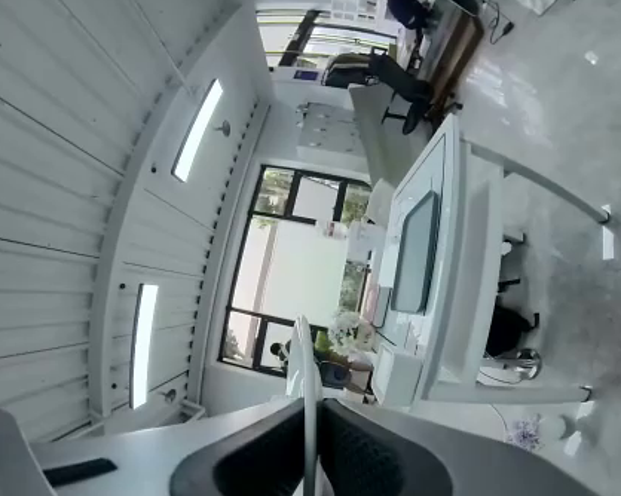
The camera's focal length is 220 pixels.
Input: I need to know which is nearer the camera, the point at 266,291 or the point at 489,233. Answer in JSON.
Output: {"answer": "point at 489,233"}
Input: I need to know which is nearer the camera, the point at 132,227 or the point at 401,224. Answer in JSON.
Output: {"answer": "point at 401,224"}
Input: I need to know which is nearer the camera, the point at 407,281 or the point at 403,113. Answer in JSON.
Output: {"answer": "point at 407,281"}
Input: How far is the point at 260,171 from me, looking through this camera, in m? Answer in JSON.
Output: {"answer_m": 4.16}
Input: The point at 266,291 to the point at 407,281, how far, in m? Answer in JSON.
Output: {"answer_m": 3.31}
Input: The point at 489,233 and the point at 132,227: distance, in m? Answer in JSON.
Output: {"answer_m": 2.63}
